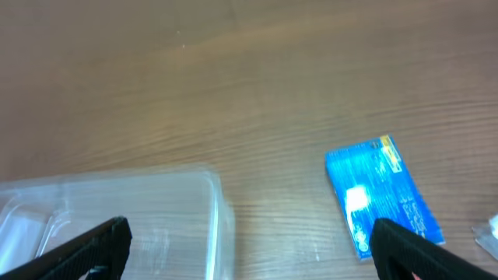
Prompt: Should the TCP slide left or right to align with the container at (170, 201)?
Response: left

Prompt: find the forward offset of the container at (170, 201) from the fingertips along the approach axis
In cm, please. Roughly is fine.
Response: approximately 22 centimetres

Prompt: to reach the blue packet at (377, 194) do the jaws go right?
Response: yes

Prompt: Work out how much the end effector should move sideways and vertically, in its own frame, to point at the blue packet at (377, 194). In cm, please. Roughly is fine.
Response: 14 centimetres right; 10 centimetres down

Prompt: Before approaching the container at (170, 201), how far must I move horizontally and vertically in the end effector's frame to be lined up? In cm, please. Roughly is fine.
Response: 11 centimetres left; 17 centimetres down

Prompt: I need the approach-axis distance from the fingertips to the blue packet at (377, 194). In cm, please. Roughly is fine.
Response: approximately 16 centimetres

